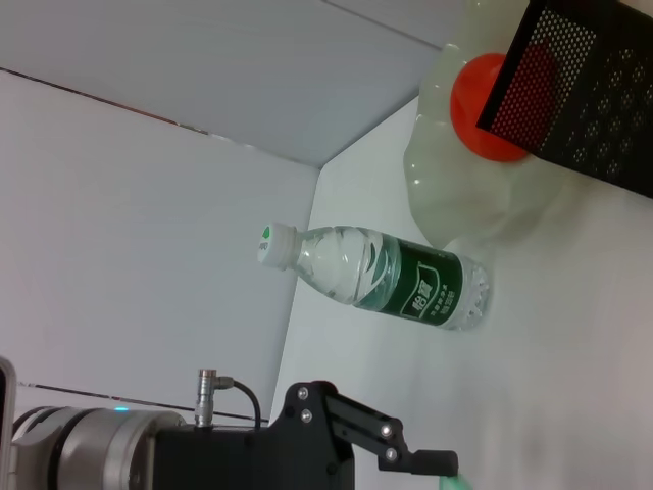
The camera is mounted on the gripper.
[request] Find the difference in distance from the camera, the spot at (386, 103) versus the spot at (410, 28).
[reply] 0.153 metres.
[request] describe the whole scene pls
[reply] The view is turned sideways and shows a white surface against plain pale grey walls or panels. A clear bottle with a white cap and green label stands near a pale wavy-edged bowl with a round orange-red item in it, and a black perforated container is partly in frame at the upper right. A black and silver robot arm with a gripper comes in from the lower left.
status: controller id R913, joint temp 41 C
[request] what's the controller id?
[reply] R913
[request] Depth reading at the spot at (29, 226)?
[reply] 0.838 metres.
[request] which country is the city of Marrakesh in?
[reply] Marrakesh is in Morocco.
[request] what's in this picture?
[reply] A sideways view of a white tabletop with a green-labelled water bottle, a pale bowl holding a round orange-red object, a black perforated container and part of a robot gripper.
